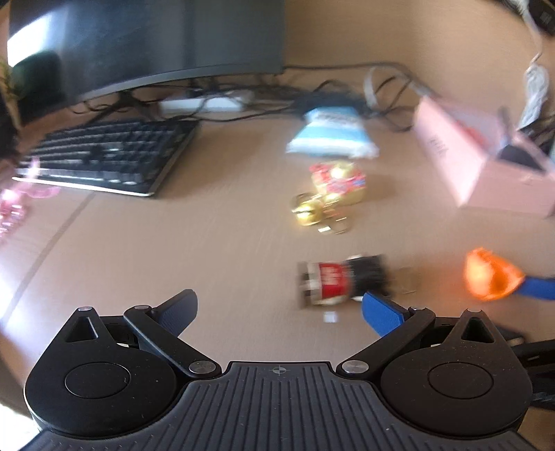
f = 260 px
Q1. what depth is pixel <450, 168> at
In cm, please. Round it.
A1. Approx. 28 cm

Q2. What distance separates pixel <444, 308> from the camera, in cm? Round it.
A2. Approx. 17 cm

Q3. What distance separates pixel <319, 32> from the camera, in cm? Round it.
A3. Approx. 36 cm

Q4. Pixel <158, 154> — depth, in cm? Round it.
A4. Approx. 27 cm

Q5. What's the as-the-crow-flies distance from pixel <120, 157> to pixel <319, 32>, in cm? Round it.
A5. Approx. 38 cm

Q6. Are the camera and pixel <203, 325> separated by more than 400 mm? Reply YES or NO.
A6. NO

